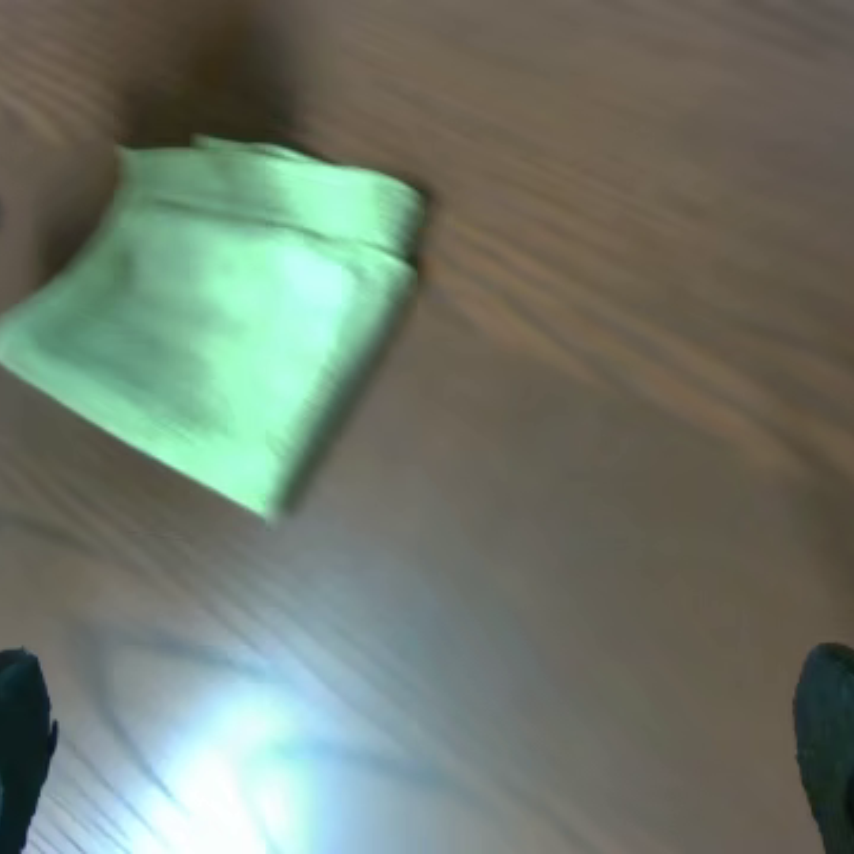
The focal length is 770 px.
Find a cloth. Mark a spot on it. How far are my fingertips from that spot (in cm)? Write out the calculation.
Where the fingertips would meet: pixel (409, 706), depth ≈ 9.5 cm
Cloth: pixel (198, 335), depth ≈ 37.2 cm
Forward = object depth - fingertip depth = 37.2 - 9.5 = 27.7 cm
Right of the fingertips ≈ -10.3 cm
Down from the fingertips ≈ -7.7 cm
Distance = sqrt(forward^2 + right^2 + down^2) = sqrt(27.7^2 + (-10.3)^2 + (-7.7)^2) = 30.5 cm
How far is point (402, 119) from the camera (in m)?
0.41
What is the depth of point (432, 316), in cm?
37.2
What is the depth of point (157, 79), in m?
0.45
